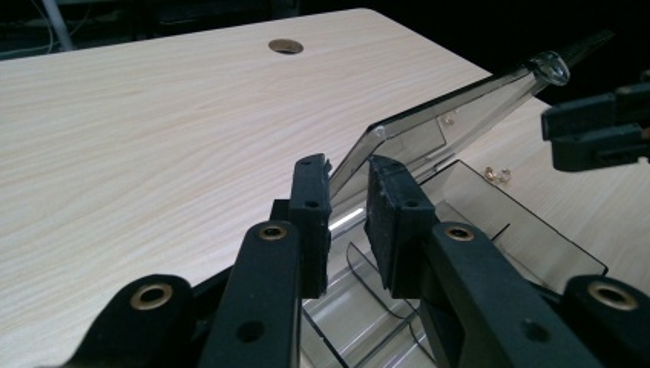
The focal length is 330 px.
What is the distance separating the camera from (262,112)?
355mm

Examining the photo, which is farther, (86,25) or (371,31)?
(86,25)

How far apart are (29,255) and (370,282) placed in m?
0.225

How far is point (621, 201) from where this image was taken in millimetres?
340

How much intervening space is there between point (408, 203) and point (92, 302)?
0.210 m

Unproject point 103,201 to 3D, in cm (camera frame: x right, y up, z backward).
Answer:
(-16.7, -1.3, -24.9)

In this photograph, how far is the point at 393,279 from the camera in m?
0.087

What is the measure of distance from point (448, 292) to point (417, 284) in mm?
20

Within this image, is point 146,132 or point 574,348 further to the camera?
point 146,132

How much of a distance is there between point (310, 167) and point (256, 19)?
1168 millimetres

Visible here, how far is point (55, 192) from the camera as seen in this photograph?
249 millimetres

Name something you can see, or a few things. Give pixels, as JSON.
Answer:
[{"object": "lid", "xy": [453, 121]}]

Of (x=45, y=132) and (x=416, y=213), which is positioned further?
(x=45, y=132)

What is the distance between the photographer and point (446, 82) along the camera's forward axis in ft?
1.526

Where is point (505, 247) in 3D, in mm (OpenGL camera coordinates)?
(148, -52, -272)

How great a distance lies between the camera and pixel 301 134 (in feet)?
1.112

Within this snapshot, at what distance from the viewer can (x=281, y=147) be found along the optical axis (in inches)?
12.64

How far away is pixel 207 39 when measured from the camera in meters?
0.451
